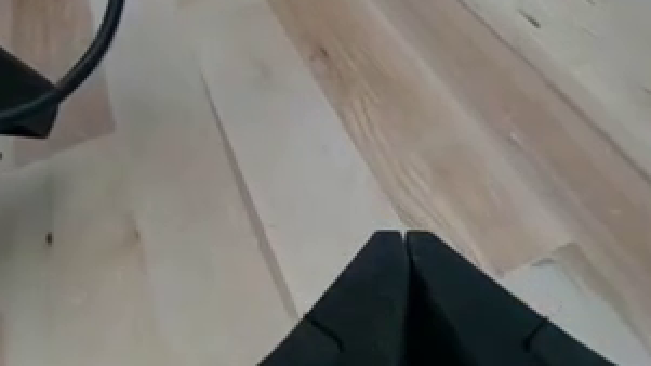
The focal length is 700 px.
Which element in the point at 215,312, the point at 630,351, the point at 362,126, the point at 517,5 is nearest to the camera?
the point at 630,351

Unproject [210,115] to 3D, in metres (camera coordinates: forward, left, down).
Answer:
(0.302, 0.049, -0.029)

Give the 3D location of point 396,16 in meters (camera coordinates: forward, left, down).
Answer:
(0.320, -0.033, -0.077)

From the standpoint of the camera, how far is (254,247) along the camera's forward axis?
0.246 meters

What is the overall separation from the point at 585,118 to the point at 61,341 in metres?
0.198

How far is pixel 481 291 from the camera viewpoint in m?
0.081

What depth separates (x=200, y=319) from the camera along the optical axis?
232 millimetres

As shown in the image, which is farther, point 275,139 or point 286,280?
point 275,139

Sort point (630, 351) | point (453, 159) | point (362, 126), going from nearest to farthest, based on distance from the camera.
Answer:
1. point (630, 351)
2. point (453, 159)
3. point (362, 126)

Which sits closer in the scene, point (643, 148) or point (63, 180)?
point (643, 148)

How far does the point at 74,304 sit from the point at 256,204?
2.83 inches

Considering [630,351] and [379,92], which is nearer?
[630,351]

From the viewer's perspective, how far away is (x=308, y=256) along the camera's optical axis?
0.239 m

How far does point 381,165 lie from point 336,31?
0.302ft

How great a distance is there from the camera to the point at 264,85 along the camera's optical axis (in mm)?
307

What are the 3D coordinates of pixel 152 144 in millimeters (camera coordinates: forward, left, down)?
(298, 73, -17)

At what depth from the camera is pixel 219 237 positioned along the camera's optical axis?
0.833ft

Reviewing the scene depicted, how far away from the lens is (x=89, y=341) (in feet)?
0.776

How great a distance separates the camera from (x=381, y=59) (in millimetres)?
301

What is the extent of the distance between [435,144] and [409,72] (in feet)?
0.144

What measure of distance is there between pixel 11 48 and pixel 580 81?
0.965 ft

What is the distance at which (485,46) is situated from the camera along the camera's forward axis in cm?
29.1

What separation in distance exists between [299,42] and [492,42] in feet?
0.290
